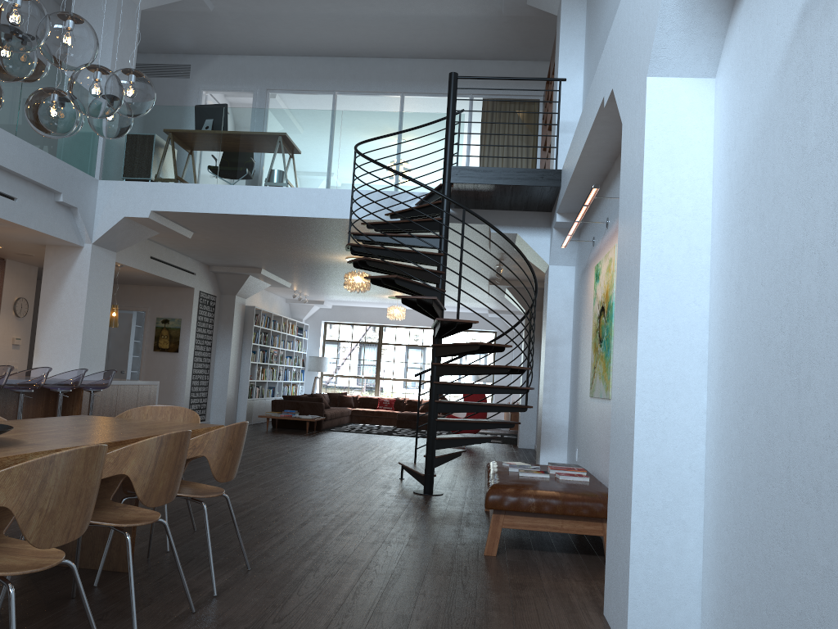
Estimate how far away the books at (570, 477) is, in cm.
542.2
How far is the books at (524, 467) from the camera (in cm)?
574.4
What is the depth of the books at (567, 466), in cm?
606.6
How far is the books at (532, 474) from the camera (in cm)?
547.6
